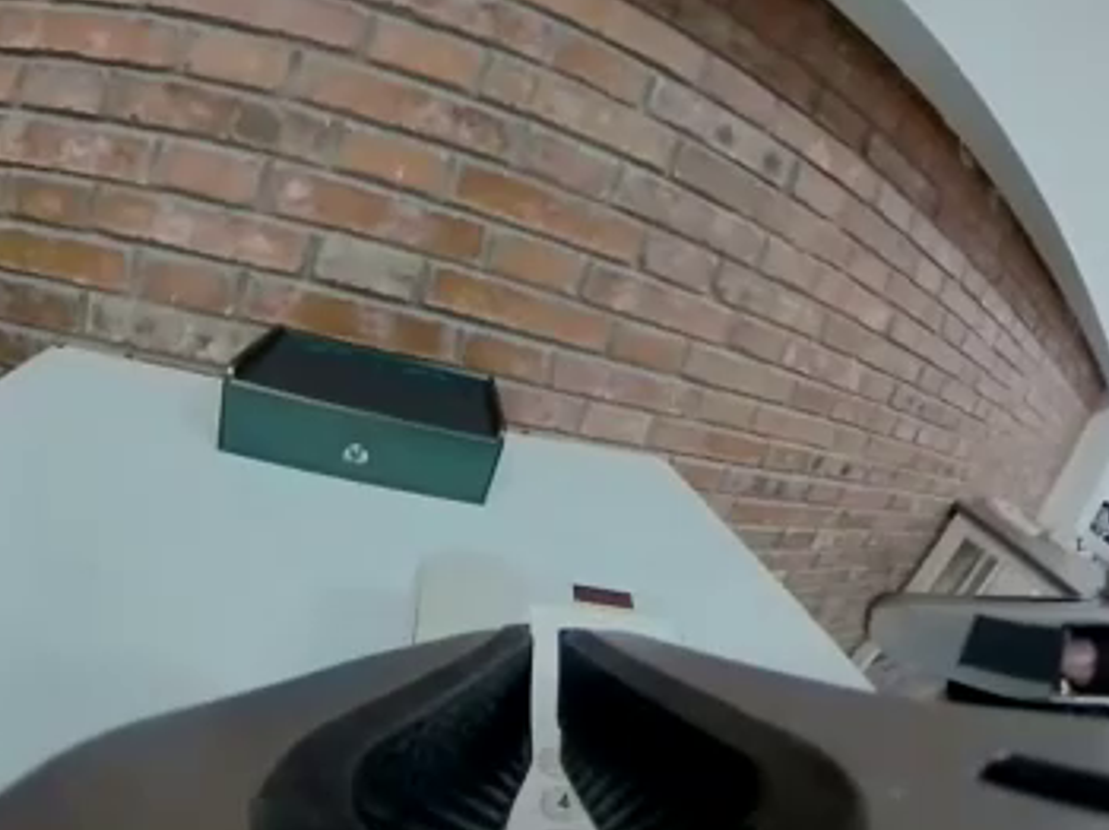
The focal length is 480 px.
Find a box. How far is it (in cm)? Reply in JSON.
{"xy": [324, 407], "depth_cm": 37.0}
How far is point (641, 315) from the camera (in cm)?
60.8
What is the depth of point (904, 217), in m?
0.691
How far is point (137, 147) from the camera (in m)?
0.360
